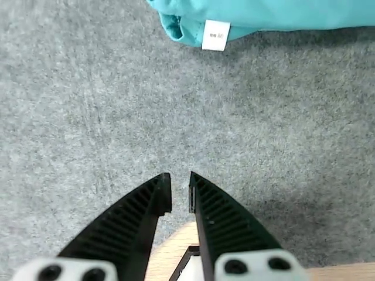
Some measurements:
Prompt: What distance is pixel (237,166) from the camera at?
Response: The depth of pixel (237,166) is 20.6 centimetres.

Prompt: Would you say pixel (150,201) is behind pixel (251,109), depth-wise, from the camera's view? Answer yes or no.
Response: No

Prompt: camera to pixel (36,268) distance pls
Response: The camera sees pixel (36,268) at a depth of 7.1 centimetres.

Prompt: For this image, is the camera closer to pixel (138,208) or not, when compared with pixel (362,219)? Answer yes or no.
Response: Yes

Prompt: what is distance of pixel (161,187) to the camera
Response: Looking through the camera, pixel (161,187) is about 12.2 centimetres away.

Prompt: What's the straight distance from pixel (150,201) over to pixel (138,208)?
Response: Measured point to point, pixel (150,201) and pixel (138,208) are 0.6 centimetres apart.

